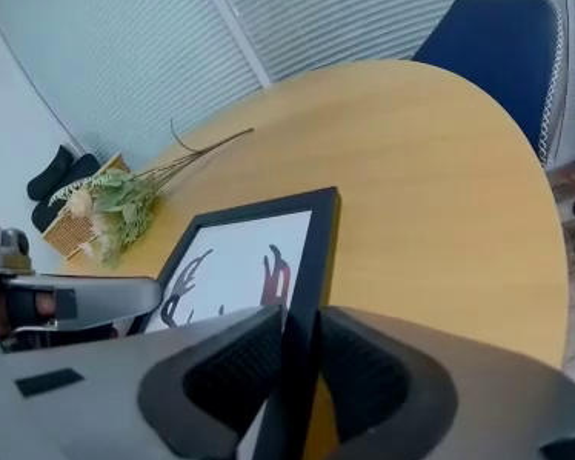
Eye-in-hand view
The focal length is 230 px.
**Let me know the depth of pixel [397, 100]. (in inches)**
8.7 inches.

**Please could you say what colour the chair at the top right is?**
Dark blue

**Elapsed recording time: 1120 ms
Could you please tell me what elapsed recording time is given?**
The elapsed recording time is 1120 ms.

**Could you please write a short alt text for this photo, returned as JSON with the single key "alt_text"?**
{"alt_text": "A gripper reaching towards a framed picture on a wooden table, with a bunch of flowers nearby"}

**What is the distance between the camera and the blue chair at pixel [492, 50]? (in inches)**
8.3 inches.

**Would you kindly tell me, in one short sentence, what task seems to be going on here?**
A gripper seems to be picking up or placing a picture frame on a table.

